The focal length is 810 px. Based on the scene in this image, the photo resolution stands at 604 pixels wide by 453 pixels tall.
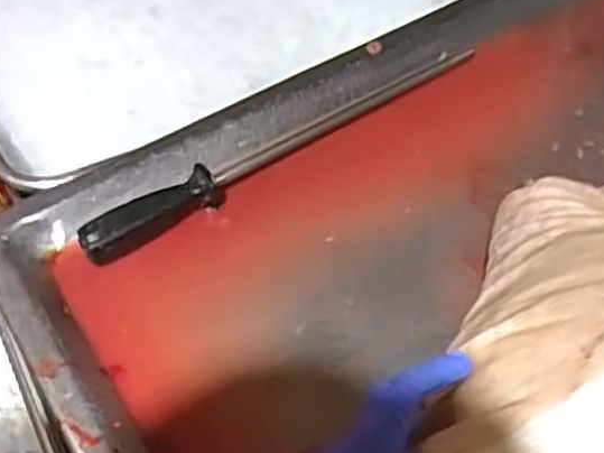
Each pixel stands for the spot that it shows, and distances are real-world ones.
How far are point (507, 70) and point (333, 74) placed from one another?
0.547ft

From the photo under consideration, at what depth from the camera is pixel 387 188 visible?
2.287 feet

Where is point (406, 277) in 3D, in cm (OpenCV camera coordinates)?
(8.4, 4.1, 64.9)

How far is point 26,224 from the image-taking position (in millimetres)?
662

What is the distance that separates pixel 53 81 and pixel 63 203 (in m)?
0.35

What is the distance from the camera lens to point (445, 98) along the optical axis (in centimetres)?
75.4

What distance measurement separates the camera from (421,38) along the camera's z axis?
30.78 inches

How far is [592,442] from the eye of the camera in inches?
16.33

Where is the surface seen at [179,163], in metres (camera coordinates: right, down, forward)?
(-0.105, -0.055, 0.698)

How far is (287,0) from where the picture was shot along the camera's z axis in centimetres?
106.3

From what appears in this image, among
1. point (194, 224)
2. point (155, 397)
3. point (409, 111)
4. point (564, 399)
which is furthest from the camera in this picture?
point (409, 111)

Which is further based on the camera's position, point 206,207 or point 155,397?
point 206,207

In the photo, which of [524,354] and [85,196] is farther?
[85,196]

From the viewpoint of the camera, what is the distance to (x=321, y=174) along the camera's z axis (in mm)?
710

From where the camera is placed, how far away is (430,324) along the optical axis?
622mm

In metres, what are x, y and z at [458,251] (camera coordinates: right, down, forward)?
(0.128, 0.021, 0.659)

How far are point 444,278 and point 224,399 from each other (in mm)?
198

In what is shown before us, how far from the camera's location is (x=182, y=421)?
0.59 meters

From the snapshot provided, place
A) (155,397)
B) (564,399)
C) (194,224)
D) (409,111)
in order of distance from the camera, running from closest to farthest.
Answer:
(564,399) → (155,397) → (194,224) → (409,111)

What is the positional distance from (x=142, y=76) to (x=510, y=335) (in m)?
0.64

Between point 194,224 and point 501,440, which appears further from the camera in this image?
point 194,224

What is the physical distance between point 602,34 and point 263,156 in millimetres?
360

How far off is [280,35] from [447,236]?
46.3 centimetres
